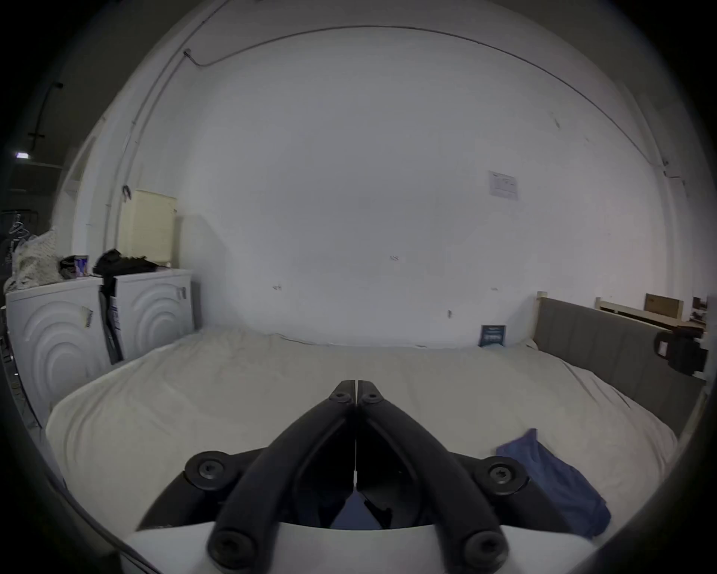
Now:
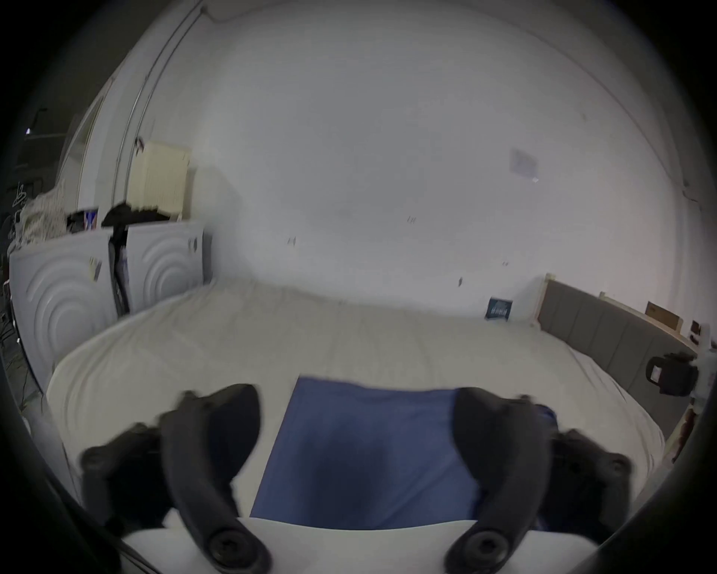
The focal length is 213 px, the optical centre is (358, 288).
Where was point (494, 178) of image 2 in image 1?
[473, 203]
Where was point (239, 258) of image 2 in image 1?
[228, 305]
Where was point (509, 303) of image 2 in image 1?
[502, 327]
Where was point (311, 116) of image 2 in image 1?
[288, 160]
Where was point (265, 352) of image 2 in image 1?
[251, 405]
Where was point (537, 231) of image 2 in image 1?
[523, 250]
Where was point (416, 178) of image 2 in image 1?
[395, 215]
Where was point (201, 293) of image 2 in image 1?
[190, 342]
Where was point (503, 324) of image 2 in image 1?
[498, 350]
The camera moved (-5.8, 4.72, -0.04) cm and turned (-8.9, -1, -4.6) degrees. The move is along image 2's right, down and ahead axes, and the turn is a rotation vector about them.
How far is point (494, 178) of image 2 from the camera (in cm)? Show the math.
In image 1: (473, 203)
Lens distortion: too large to triangulate
Estimated depth ≈ 95.8 cm
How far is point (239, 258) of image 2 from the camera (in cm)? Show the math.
In image 1: (228, 305)
Lens distortion: too large to triangulate
Estimated depth ≈ 124.0 cm
